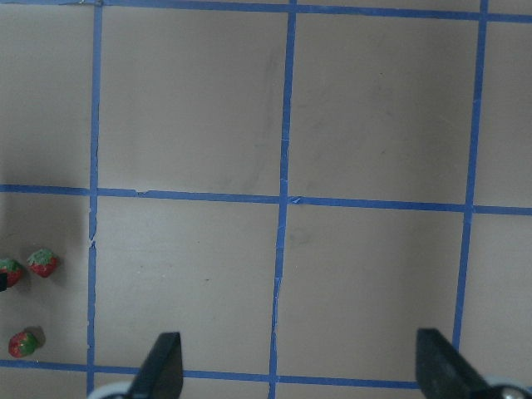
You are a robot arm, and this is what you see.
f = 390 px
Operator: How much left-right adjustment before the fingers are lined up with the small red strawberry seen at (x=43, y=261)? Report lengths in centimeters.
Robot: Left 29.6 centimeters
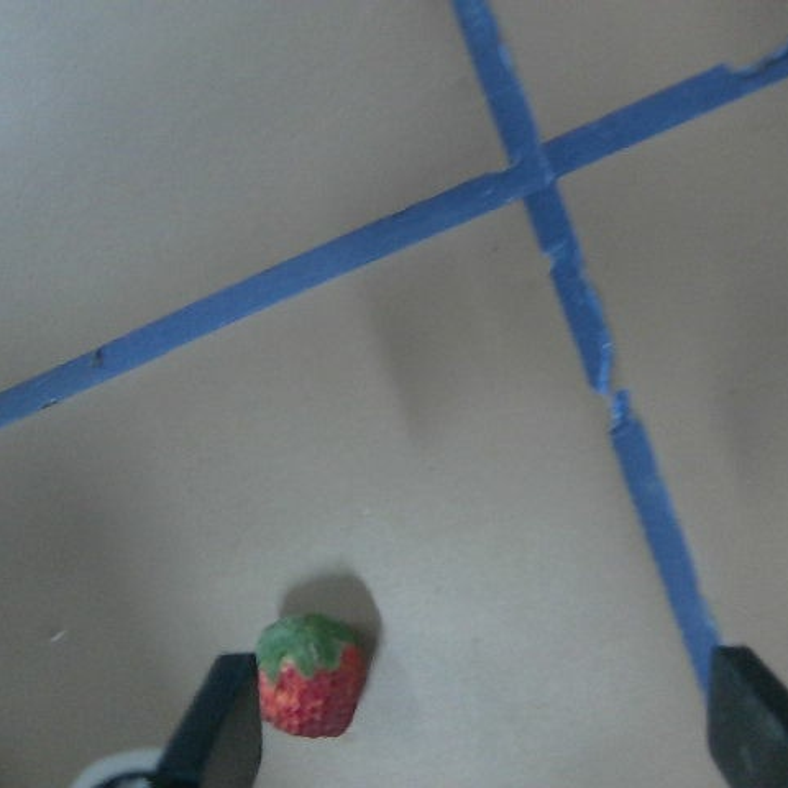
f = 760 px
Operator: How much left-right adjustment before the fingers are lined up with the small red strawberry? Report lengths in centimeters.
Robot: Left 4.3 centimeters
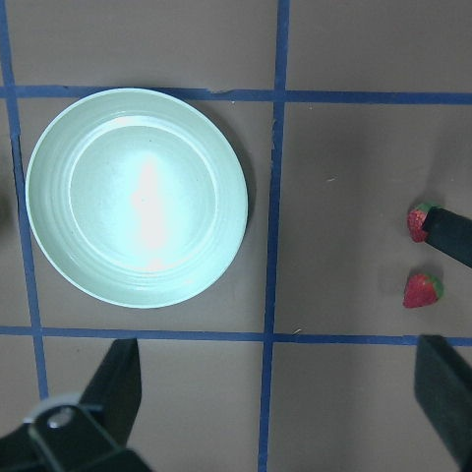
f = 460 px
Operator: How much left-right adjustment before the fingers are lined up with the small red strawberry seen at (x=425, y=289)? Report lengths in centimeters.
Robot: Right 15.5 centimeters
